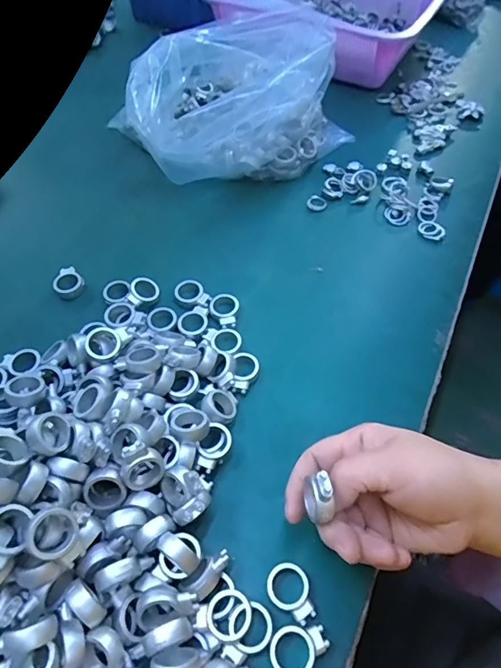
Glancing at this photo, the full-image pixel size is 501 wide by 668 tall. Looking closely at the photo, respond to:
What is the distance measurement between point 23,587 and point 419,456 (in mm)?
229

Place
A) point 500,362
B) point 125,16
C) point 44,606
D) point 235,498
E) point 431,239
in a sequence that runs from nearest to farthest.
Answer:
1. point 44,606
2. point 235,498
3. point 431,239
4. point 125,16
5. point 500,362

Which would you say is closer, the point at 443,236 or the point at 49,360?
the point at 49,360

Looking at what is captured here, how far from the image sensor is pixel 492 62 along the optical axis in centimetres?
65.7

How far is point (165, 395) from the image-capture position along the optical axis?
0.342 m

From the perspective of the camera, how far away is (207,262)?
0.436 m

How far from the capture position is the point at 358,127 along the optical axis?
564 mm

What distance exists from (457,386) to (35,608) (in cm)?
107.6

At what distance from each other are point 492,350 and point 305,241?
3.101 ft

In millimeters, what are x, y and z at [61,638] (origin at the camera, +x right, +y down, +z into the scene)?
(-100, 161, 242)

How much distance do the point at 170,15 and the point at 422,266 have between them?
1.865 ft

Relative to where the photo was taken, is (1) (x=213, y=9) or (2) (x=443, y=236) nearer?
(2) (x=443, y=236)

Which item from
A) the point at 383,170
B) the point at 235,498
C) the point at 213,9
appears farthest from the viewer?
the point at 213,9

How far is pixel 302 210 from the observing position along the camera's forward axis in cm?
48.9

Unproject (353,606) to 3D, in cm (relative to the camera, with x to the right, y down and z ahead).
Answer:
(6.5, 17.0, 28.3)

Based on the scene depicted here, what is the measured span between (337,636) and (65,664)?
153 mm

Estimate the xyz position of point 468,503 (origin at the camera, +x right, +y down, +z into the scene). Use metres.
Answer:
(0.120, 0.093, 0.249)

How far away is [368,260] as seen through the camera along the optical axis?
0.450 m

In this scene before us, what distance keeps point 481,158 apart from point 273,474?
44.3 cm

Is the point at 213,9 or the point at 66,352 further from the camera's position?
the point at 213,9

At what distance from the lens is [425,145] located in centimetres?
53.9

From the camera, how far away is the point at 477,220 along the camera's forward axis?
1.539 ft

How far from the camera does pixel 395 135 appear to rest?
56.3cm
